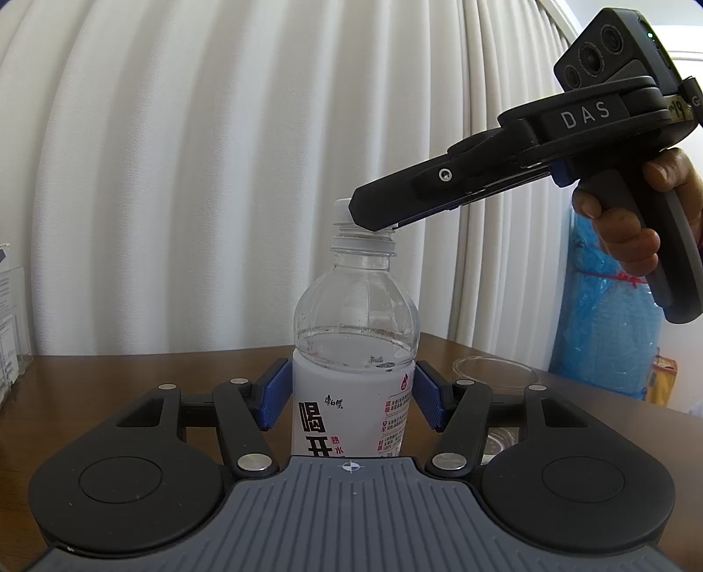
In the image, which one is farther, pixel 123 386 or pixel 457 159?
pixel 123 386

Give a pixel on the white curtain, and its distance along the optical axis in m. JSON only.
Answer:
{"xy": [198, 176], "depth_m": 0.427}

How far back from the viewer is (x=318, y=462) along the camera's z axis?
6.2 cm

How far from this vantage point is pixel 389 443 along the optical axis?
0.14 meters

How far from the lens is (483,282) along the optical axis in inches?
29.26

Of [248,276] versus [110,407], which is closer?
[110,407]

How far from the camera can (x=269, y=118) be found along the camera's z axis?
471mm

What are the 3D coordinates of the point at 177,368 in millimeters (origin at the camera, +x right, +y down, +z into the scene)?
(-224, 95, 373)

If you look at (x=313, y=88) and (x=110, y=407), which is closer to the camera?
(x=110, y=407)

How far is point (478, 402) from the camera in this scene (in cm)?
8.7

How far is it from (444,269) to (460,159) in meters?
0.64

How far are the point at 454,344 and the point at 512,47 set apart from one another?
99.9cm

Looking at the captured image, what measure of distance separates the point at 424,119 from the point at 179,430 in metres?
0.72

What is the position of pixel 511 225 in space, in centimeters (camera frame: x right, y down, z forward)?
(43.6, -18.9, 81.4)

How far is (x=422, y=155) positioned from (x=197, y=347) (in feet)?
1.87

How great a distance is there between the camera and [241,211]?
18.67 inches

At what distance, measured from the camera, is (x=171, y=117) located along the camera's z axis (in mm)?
381

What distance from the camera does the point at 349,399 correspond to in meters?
0.13
